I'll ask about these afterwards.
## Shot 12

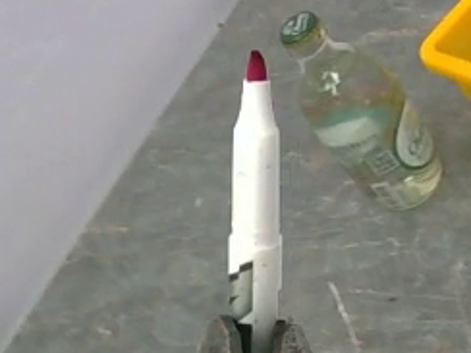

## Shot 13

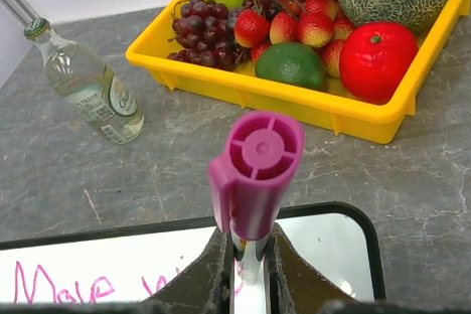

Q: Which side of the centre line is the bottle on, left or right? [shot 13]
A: left
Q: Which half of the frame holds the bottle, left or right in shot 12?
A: right
